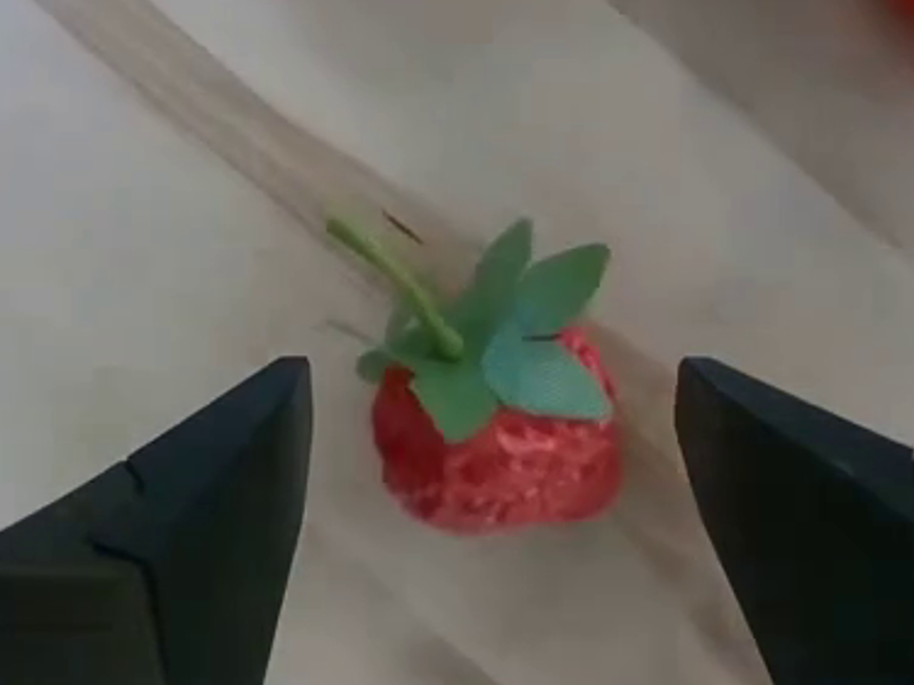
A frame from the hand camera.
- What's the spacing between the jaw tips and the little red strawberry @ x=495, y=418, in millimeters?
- approx. 18 millimeters
